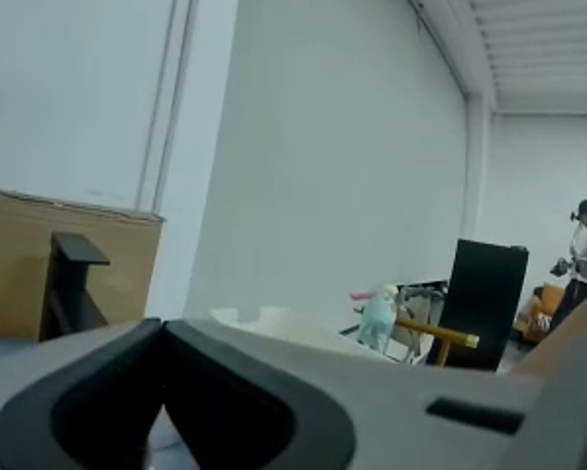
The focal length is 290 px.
Depth ordering question: the surface at (383, 321) in front of the surface at (199, 8) relative to the camera? True or false? Answer: false
So how far away from us is the surface at (81, 38) in this picture? (in inches) Answer: 11.9 inches
How far does the surface at (322, 113) lie from the point of view of this shot? (in inches) Answer: 44.9 inches
Give the depth of the surface at (44, 217) relative to the camera. (in inches) Answer: 11.9 inches
The surface at (313, 240) is how far from the camera? (in inches) Answer: 48.7 inches
Kindly provide the distance between the surface at (322, 113) and the surface at (97, 233). (in inches) Answer: 39.1 inches
Tell me the distance between the surface at (383, 321) and the surface at (44, 217). (in inches) Answer: 29.5 inches
Depth to the surface at (97, 233), please. (in inches) Answer: 14.5 inches
